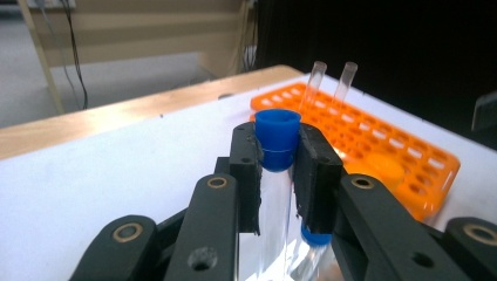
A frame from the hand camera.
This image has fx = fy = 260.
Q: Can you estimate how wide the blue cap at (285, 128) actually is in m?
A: My estimate is 0.015 m.
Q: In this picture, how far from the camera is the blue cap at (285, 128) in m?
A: It's roughly 0.097 m from the lens.
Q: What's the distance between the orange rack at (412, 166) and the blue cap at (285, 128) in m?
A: 0.244 m
